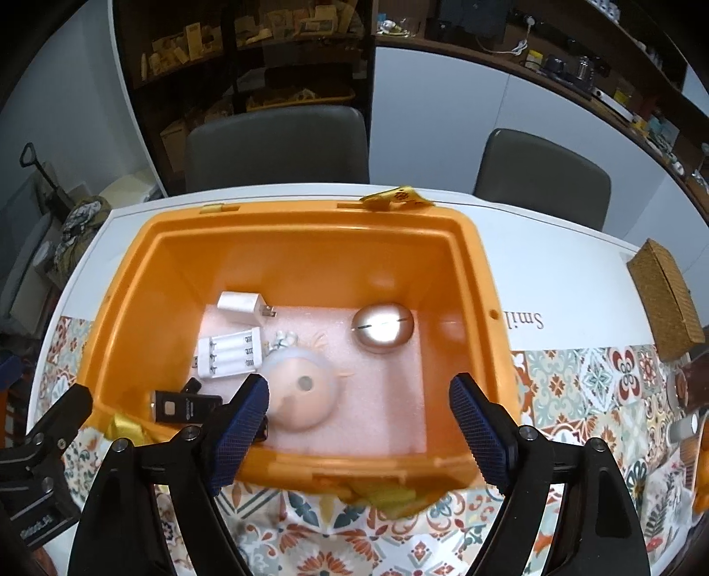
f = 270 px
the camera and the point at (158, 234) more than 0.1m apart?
yes
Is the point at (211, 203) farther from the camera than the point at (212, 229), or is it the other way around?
the point at (211, 203)
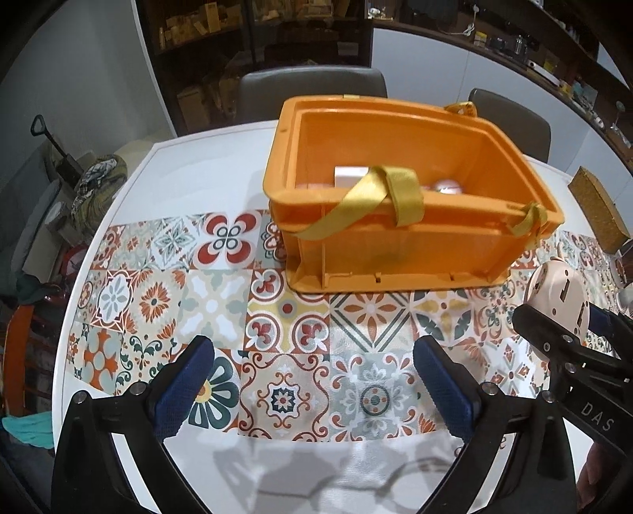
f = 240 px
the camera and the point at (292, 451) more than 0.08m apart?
yes
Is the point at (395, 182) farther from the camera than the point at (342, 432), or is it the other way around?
the point at (342, 432)
